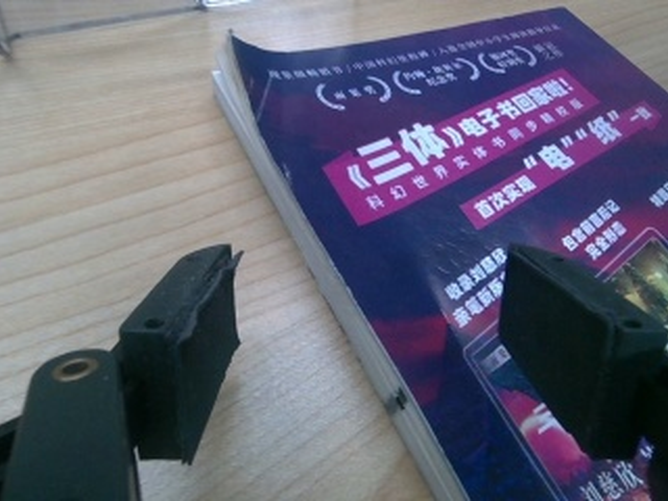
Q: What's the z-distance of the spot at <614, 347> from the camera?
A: 6.7 centimetres or so.
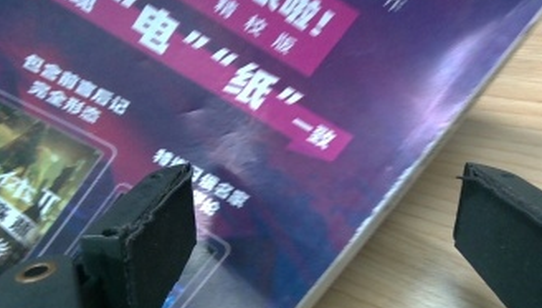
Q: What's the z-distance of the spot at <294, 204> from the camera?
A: 11.7 centimetres or so.
